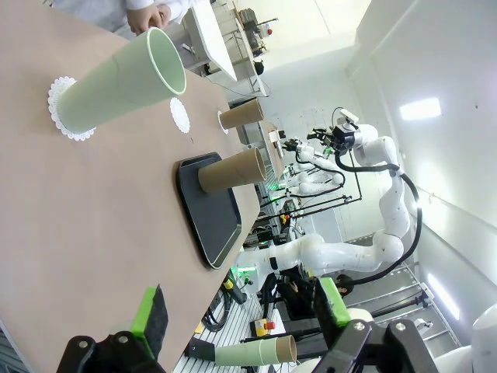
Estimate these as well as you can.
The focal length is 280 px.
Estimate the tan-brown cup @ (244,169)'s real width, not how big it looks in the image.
6.9 centimeters
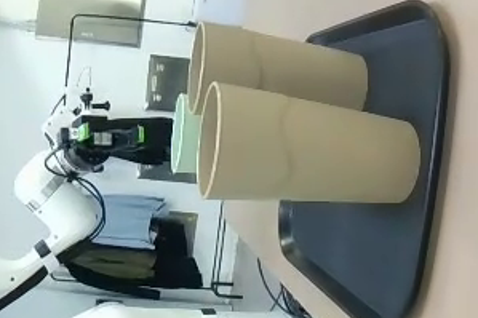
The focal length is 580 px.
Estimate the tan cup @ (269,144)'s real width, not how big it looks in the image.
7.0 centimeters
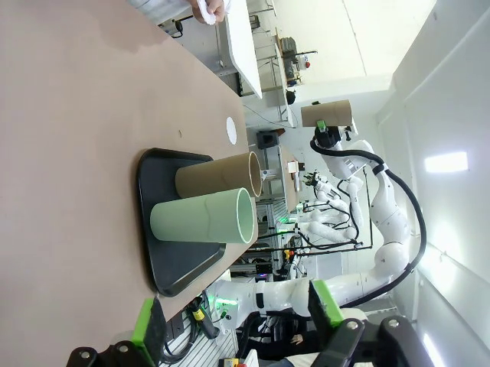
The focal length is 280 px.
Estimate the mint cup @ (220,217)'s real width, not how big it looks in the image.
6.9 centimeters
